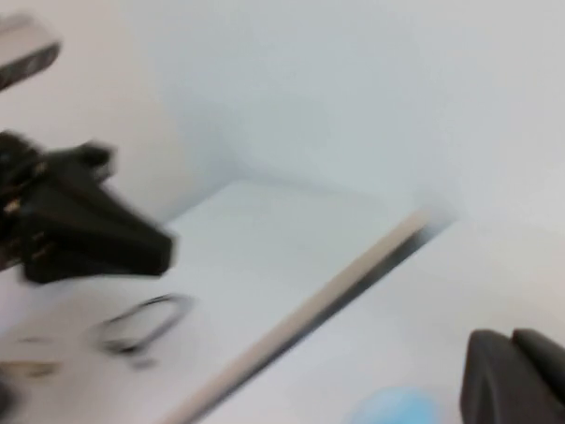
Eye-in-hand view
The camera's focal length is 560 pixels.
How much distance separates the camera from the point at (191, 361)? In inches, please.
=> 24.6 in
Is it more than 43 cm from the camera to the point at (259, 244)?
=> yes
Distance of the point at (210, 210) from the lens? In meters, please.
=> 0.944 m
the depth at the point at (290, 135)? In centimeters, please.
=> 81.0 cm
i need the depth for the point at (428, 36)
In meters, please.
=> 0.550 m
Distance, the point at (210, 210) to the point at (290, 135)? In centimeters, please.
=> 21.7 cm
